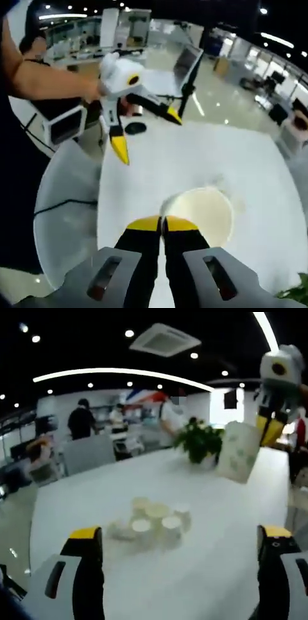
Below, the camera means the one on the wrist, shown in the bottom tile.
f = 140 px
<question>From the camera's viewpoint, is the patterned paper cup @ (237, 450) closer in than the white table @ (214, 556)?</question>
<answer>Yep</answer>
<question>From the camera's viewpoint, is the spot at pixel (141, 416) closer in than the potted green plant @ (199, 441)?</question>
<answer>Nope</answer>
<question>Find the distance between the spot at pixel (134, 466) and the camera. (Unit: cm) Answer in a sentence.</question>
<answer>In camera coordinates, the spot at pixel (134, 466) has a depth of 103.2 centimetres.</answer>
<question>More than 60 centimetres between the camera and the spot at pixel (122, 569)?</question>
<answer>Nope</answer>
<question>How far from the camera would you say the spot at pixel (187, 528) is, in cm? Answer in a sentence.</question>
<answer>The spot at pixel (187, 528) lies at roughly 39.3 centimetres from the camera.</answer>
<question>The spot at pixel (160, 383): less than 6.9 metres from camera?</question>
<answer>Yep</answer>
